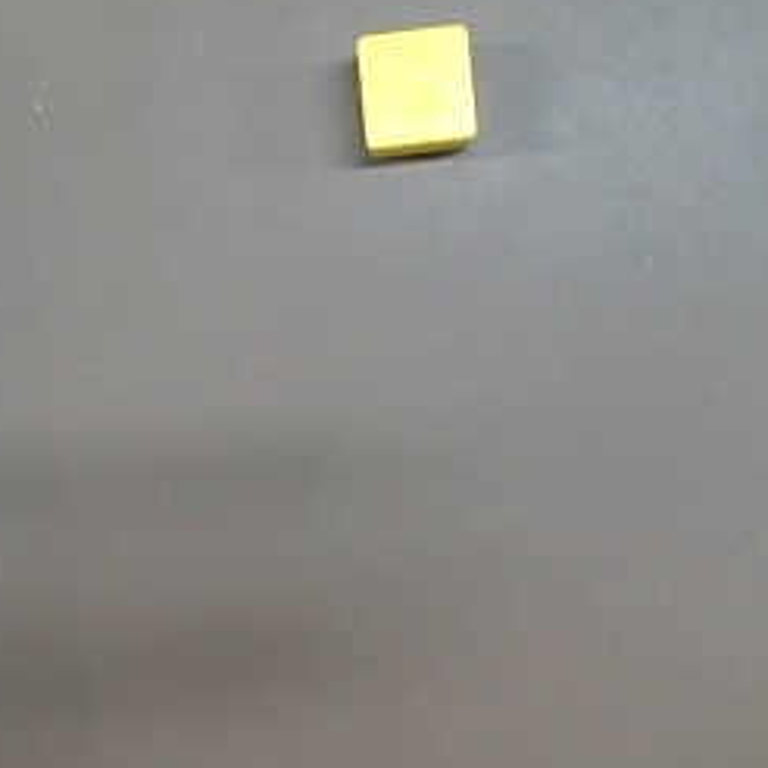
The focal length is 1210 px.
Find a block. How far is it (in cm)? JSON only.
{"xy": [419, 101], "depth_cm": 54.7}
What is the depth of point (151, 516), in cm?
63.6
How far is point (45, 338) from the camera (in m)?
0.620
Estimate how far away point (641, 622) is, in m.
0.634
